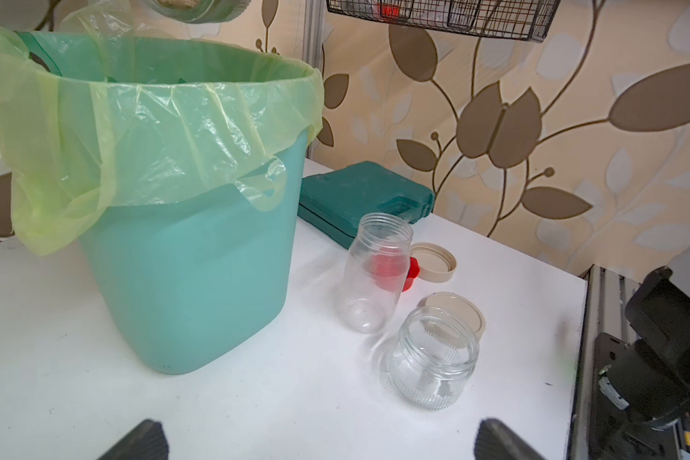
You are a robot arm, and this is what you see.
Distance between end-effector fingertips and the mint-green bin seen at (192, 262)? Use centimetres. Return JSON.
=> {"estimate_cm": 19.0}
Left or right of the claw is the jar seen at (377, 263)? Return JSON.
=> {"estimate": "right"}
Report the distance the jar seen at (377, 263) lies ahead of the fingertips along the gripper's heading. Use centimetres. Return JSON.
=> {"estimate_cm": 24.3}
